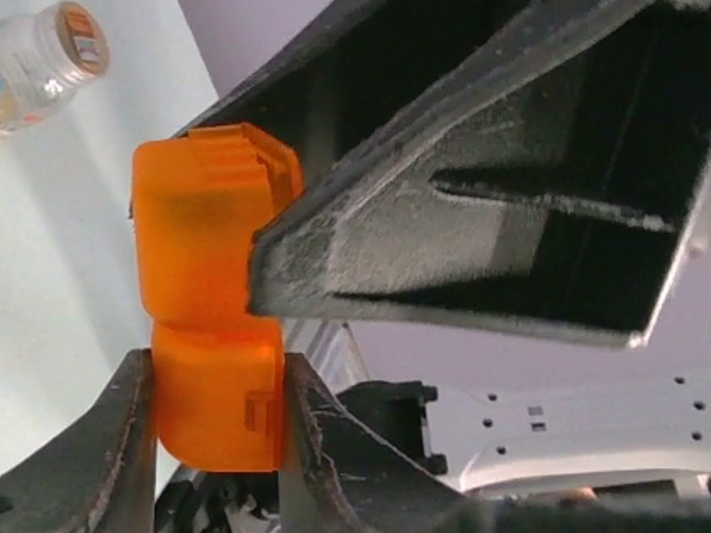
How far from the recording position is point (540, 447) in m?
0.467

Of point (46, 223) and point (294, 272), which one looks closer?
point (294, 272)

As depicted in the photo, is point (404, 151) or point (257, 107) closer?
point (404, 151)

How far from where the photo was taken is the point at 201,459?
126 mm

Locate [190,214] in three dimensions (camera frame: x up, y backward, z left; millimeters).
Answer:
(8, -113, 26)

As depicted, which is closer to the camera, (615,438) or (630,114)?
(630,114)

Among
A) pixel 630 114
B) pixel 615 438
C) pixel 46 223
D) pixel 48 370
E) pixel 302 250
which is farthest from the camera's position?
pixel 615 438

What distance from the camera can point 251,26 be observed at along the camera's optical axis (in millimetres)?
727

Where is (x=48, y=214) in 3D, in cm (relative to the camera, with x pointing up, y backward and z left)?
(3.1, -41.4, 18.3)

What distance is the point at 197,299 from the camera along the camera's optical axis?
11.8 centimetres

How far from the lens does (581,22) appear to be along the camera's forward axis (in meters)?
0.120

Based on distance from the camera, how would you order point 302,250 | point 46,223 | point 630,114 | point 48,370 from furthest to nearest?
1. point 46,223
2. point 48,370
3. point 630,114
4. point 302,250

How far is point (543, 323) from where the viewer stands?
142mm

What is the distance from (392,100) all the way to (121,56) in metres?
0.433

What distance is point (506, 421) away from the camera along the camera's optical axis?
47.6 cm

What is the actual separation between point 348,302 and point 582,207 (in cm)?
4.9

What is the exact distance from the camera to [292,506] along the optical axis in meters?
0.110

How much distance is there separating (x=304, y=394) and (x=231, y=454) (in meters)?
0.022

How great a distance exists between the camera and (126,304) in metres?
0.465

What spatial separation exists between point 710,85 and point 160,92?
1.675ft

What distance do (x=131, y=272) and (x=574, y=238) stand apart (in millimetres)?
386

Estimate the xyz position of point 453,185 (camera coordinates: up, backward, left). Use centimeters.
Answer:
(1.3, -12.5, -1.6)

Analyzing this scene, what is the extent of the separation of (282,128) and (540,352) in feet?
2.275
